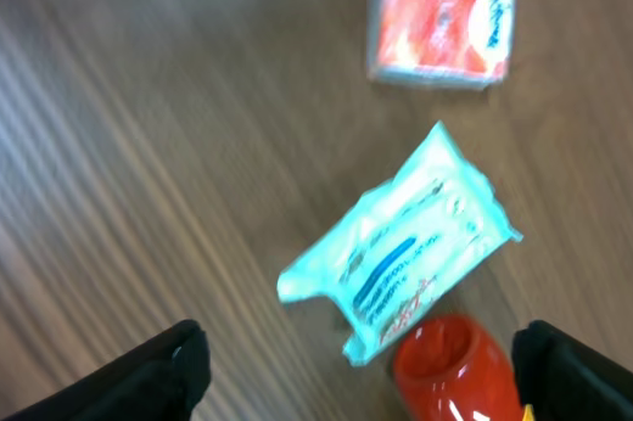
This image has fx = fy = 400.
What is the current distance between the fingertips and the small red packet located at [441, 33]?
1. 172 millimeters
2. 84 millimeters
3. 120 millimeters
1
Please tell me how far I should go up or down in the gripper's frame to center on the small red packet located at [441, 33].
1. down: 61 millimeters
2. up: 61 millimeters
2
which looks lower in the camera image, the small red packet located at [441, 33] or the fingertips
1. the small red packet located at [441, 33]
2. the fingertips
2
